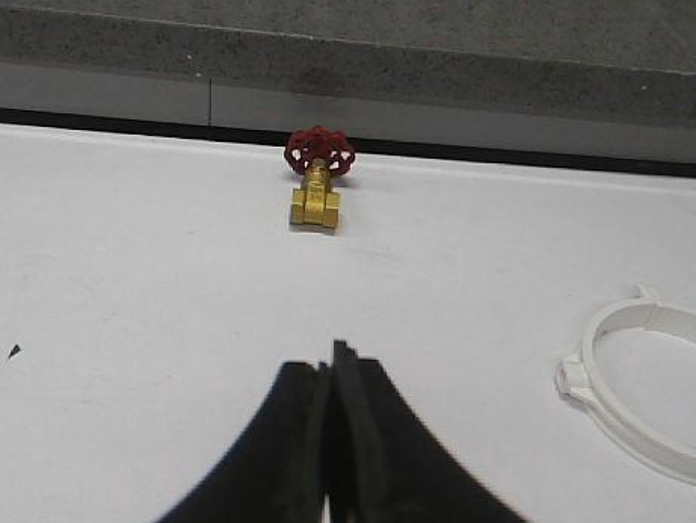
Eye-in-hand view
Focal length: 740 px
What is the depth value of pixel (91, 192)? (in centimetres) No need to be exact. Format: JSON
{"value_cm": 52}
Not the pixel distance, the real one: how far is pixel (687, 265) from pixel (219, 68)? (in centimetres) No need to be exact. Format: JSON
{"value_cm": 37}
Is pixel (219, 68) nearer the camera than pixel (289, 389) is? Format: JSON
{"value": false}
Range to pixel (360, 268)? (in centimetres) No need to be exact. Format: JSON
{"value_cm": 50}
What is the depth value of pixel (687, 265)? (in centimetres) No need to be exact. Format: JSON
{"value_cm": 54}
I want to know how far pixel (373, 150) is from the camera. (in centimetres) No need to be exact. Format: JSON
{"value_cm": 61}
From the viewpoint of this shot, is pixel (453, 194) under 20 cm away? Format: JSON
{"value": false}
